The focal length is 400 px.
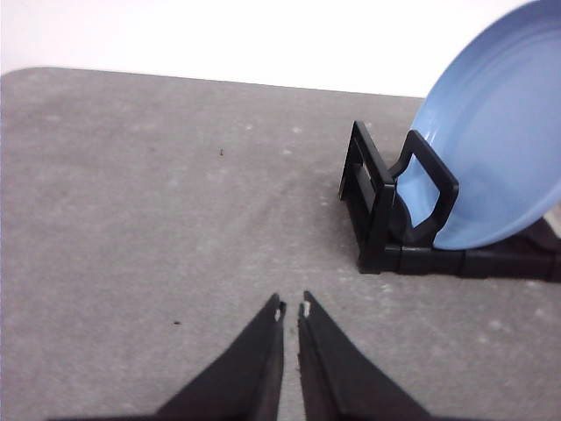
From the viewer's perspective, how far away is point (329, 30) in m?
0.67

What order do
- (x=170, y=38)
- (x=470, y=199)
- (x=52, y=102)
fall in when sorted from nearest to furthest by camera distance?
1. (x=470, y=199)
2. (x=52, y=102)
3. (x=170, y=38)

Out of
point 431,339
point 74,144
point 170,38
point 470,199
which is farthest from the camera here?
point 170,38

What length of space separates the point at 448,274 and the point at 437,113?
0.17 metres

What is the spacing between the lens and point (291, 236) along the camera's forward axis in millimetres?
344

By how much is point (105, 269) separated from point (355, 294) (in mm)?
181

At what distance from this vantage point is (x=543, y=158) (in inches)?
10.72

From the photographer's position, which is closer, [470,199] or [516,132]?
[516,132]

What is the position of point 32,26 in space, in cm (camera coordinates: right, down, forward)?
(-42.4, -30.0, 65.0)

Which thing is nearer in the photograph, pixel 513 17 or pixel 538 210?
pixel 538 210

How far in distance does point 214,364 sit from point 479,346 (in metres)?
0.23

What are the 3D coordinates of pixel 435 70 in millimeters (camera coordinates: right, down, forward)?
(254, -247, 710)

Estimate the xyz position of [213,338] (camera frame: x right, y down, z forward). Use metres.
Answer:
(-0.048, 0.080, 0.246)

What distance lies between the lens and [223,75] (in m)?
0.70

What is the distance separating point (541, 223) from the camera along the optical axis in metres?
0.35

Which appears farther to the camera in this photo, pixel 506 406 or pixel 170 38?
pixel 170 38

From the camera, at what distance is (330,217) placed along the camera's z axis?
0.38 meters

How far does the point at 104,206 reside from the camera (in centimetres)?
35.2

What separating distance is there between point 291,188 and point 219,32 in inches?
15.28

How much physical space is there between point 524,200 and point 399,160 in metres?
0.13

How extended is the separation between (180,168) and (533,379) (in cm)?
35.3

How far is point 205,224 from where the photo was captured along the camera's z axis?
13.54 inches

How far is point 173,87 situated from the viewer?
25.41 inches
